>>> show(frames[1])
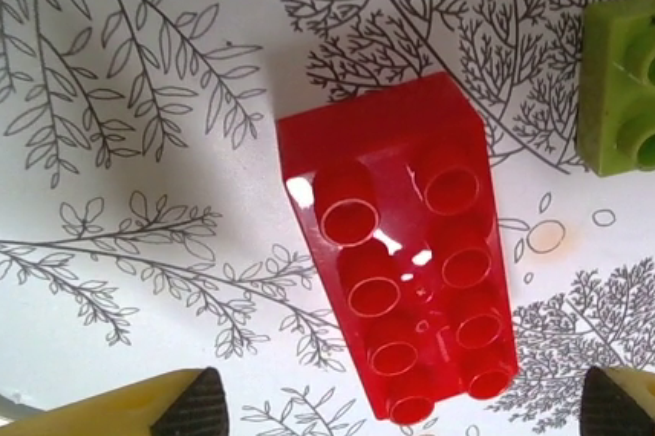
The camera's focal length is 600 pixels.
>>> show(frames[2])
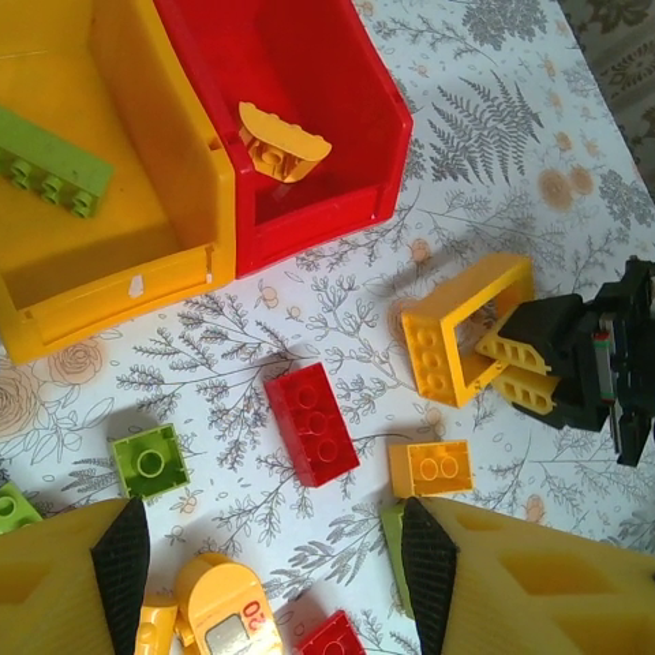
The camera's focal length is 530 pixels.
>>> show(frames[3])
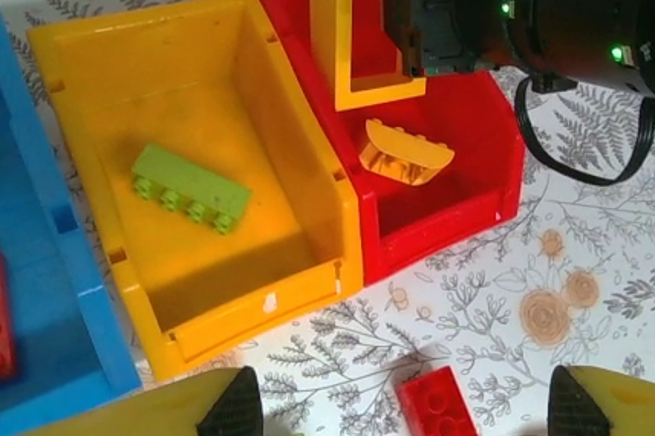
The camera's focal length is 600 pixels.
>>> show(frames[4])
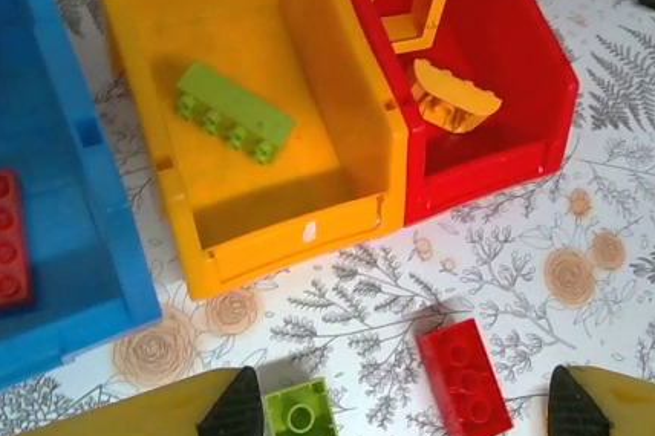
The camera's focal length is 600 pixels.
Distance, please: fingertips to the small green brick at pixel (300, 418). 22.5 cm
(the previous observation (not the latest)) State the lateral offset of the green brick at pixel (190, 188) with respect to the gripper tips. 11.5 cm to the left
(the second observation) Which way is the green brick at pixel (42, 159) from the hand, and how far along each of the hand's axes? 11.2 cm to the left, then 3.3 cm up, then 20.0 cm forward
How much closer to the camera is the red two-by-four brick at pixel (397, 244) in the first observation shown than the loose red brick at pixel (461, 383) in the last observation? 23.0 cm
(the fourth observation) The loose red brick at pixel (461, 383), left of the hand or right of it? right
